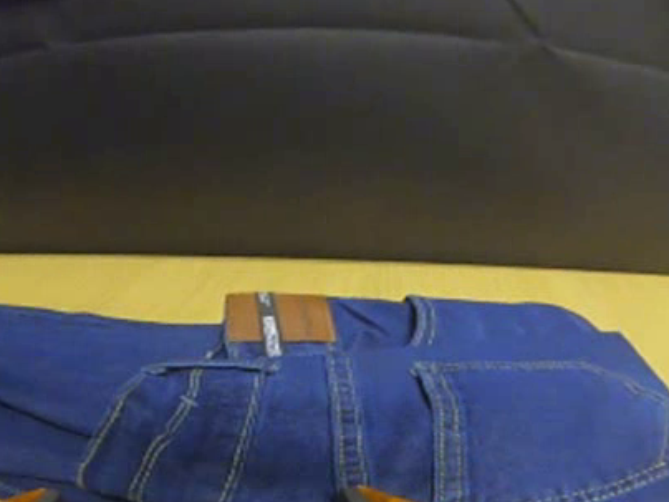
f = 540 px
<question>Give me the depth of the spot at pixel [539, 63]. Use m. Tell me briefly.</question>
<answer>It's 0.369 m away.</answer>
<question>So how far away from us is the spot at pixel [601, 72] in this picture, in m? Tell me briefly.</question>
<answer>Roughly 0.367 m from the viewpoint.</answer>
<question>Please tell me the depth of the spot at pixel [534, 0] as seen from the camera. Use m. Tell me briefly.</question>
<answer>About 0.339 m from the camera.</answer>
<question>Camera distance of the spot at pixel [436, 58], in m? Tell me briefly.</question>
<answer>Somewhere near 0.377 m.</answer>
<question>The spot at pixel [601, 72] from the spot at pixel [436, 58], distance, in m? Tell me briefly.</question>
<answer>Around 0.140 m.</answer>
